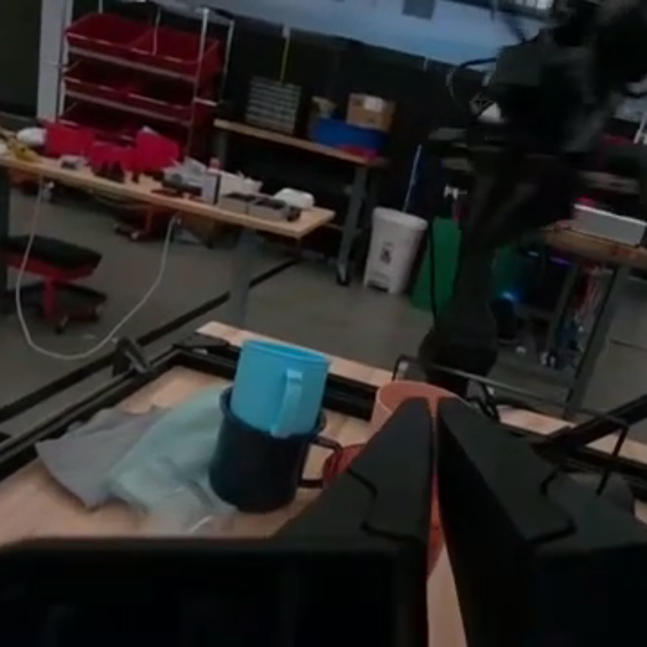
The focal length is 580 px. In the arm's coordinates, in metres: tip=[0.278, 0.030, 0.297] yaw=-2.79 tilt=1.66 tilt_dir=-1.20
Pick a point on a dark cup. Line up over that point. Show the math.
Dark cup: at (259, 460)
Going straight down, the gripper lands: below the picture
Error right in the picture: about -0.072 m
Error up in the picture: about 0.379 m
Picture right, in the arm's axes = (cos(yaw), sin(yaw)) = (cos(-2.79), sin(-2.79)) = (-0.939, -0.344)
Picture up, in the arm's axes = (-sin(yaw), cos(yaw)) = (0.344, -0.939)
Move = error right * picture right + error up * picture up = -0.072 * (-0.939, -0.344) + 0.379 * (0.344, -0.939) = (0.198, -0.331) m
Goal = tip + move = (0.278, 0.030) + (0.198, -0.331) = (0.476, -0.301) m
Length of the move = sqrt(0.198^2 + (-0.331)^2) = 0.386 m
Already lined up (within 0.02 m)? 0.386 >= 0.02, so no
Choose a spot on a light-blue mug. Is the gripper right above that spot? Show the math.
Light-blue mug: at (283, 371)
Going straight down, the gripper lands: below the picture
Error right in the picture: about -0.069 m
Error up in the picture: about 0.385 m
Picture right, in the arm's axes = (cos(yaw), sin(yaw)) = (cos(-2.79), sin(-2.79)) = (-0.939, -0.344)
Picture up, in the arm's axes = (-sin(yaw), cos(yaw)) = (0.344, -0.939)
Move = error right * picture right + error up * picture up = -0.069 * (-0.939, -0.344) + 0.385 * (0.344, -0.939) = (0.197, -0.338) m
Goal = tip + move = (0.278, 0.030) + (0.197, -0.338) = (0.475, -0.308) m
Length of the move = sqrt(0.197^2 + (-0.338)^2) = 0.391 m
Lined up (within 0.02 m)? 0.391 >= 0.02, so no
